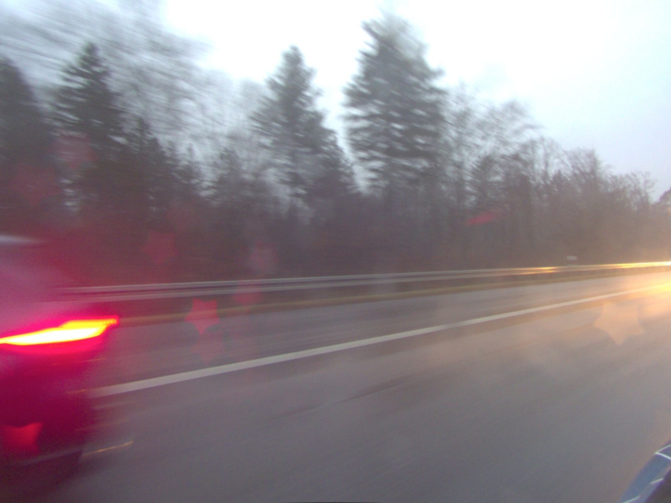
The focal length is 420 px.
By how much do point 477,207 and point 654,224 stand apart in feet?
113

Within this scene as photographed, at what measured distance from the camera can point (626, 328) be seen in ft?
26.8

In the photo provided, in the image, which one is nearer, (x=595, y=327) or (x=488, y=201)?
(x=595, y=327)

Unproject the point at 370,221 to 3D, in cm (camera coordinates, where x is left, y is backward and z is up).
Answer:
(-186, -2188, 153)

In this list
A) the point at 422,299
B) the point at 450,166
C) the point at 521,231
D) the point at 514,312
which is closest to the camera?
the point at 514,312

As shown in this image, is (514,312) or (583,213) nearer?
(514,312)

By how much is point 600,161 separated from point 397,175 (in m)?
48.4

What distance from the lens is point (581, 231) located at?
144ft

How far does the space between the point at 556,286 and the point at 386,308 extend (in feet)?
36.7

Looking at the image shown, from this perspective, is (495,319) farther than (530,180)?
No

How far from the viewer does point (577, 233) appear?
41871 millimetres

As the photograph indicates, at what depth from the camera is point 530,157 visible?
40.6 metres

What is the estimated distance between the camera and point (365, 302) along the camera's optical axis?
1203cm

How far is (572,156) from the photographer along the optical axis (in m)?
67.0

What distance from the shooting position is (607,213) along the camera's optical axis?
3978 cm

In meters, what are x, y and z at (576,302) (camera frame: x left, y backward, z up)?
(-7.21, -12.50, -1.46)

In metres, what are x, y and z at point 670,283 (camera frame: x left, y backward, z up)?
(-16.14, -20.07, -1.46)

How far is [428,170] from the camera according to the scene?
39825 mm

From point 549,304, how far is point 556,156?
2872 inches

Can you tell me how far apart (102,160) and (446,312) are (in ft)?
51.3

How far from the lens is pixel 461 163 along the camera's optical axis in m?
47.3

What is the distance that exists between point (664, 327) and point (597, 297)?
18.5ft

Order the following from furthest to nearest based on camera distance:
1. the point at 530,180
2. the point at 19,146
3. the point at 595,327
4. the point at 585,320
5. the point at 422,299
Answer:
1. the point at 530,180
2. the point at 19,146
3. the point at 422,299
4. the point at 585,320
5. the point at 595,327
